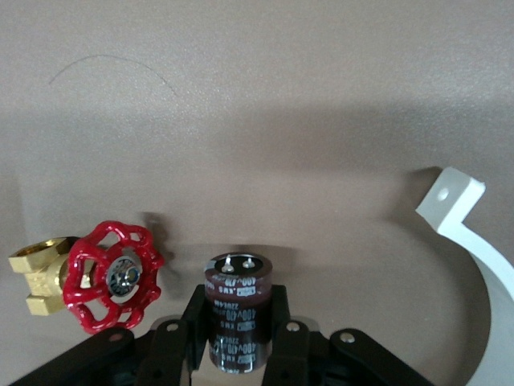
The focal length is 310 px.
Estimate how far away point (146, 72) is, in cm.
14.7
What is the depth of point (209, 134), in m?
0.152
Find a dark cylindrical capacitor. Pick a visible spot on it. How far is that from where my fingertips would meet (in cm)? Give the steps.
Where the fingertips would meet: at (240, 314), depth: about 16.4 cm
Dark cylindrical capacitor: at (237, 322), depth: about 12.8 cm
Forward = object depth - fingertip depth = 12.8 - 16.4 = -3.6 cm
Right of the fingertips: about 0.1 cm
Down from the fingertips: about -1.0 cm
Distance = sqrt(forward^2 + right^2 + down^2) = sqrt((-3.6)^2 + 0.1^2 + (-1.0)^2) = 3.7 cm
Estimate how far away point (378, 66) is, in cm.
13.7
